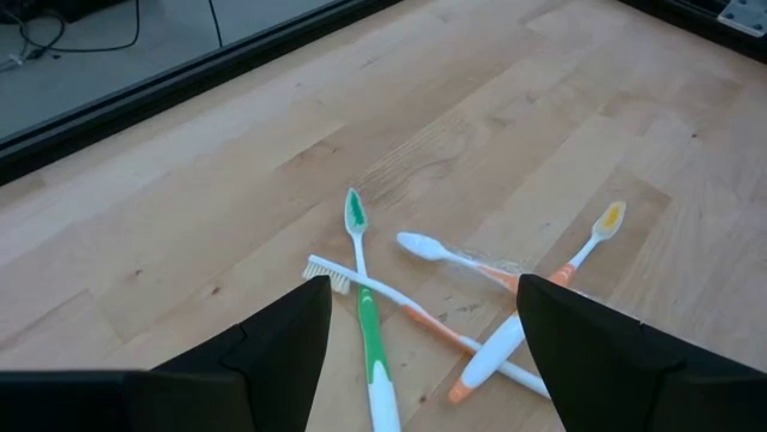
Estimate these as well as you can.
[request] Should the jaws be shifted right to match up with the white-and-orange toothbrush near (x=501, y=343)? Reply YES or NO.
[reply] YES
[request] Give me the fingertip distance to the green-and-white toothbrush near (x=387, y=413). (in cm) Digits only.
[reply] 12.3
